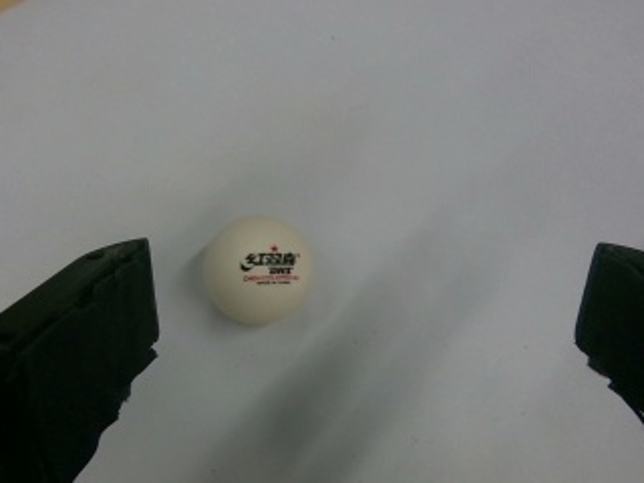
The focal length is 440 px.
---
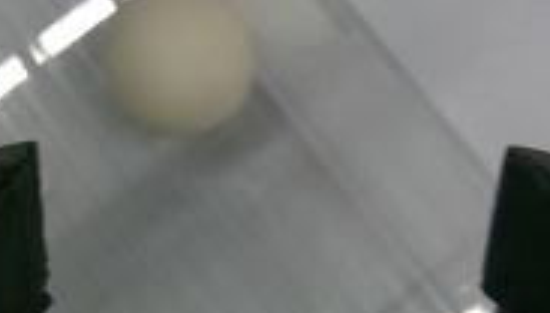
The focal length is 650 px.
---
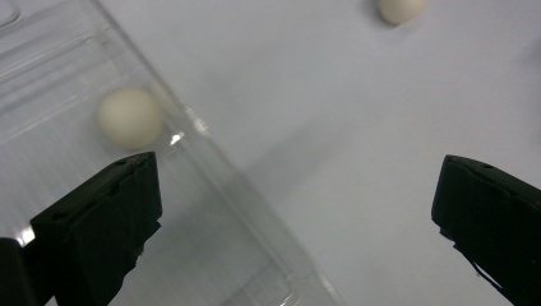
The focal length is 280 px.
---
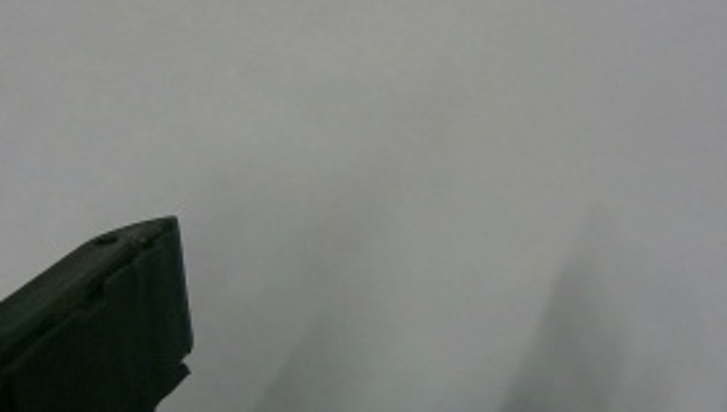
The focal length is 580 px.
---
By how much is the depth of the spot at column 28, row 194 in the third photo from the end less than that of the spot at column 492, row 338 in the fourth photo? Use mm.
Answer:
41 millimeters
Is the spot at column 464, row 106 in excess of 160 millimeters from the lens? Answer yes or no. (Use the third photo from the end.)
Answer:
yes
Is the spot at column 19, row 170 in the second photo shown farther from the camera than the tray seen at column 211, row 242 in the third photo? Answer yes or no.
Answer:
no
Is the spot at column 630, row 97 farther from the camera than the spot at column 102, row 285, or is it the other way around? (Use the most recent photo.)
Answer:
the spot at column 630, row 97
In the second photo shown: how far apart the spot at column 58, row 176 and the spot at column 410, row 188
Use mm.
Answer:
106 millimeters
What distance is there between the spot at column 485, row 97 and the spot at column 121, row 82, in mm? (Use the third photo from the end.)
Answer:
109 millimeters
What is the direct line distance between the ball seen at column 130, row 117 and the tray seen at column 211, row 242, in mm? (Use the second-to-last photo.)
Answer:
103 millimeters
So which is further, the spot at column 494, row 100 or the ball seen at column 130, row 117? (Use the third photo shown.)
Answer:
the spot at column 494, row 100
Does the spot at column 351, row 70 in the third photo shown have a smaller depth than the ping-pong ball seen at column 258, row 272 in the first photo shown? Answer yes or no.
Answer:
no
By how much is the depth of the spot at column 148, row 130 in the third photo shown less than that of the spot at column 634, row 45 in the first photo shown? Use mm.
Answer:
54 millimeters
